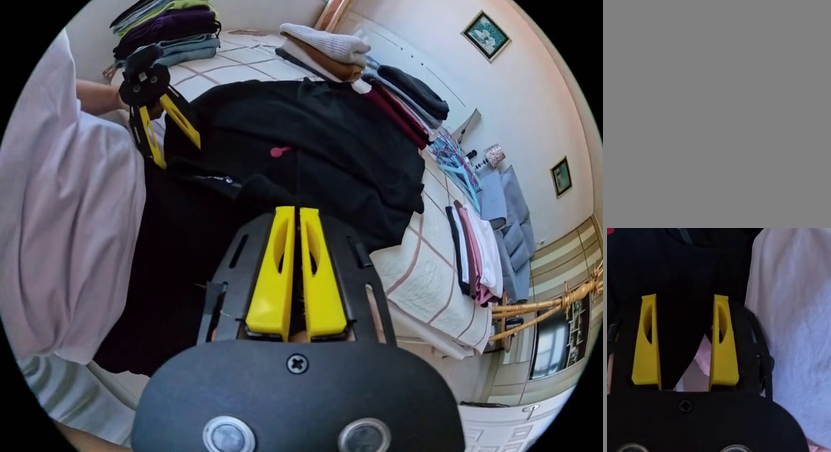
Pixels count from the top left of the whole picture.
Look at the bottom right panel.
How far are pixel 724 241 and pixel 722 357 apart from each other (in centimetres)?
17.6

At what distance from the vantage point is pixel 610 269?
0.444 feet

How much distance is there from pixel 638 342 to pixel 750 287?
0.421 ft

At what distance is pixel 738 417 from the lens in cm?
5.7

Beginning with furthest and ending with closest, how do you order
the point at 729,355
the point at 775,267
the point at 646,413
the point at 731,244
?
the point at 731,244 → the point at 775,267 → the point at 729,355 → the point at 646,413

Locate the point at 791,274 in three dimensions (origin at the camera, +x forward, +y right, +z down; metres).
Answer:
(0.101, 0.061, -0.047)

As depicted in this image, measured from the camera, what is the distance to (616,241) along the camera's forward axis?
13.7 cm

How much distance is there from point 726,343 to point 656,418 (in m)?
0.055

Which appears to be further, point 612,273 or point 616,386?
point 612,273

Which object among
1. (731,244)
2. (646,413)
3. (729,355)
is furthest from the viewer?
(731,244)

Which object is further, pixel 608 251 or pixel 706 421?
pixel 608 251

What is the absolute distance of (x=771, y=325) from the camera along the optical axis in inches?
4.79

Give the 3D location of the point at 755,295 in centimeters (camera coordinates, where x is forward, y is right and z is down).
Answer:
(14.2, 3.9, -4.3)

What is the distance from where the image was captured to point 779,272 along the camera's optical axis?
4.39 inches

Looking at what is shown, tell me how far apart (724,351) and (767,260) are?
0.337ft

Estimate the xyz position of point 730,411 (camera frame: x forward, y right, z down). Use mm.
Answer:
(58, 6, 30)

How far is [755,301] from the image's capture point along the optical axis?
0.141 metres

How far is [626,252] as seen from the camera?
5.54 inches

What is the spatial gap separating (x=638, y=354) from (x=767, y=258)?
140 millimetres

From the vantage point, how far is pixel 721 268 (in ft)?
0.555

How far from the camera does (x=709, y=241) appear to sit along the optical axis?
0.169m

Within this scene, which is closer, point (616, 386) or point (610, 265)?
point (616, 386)

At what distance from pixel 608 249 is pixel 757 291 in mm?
216
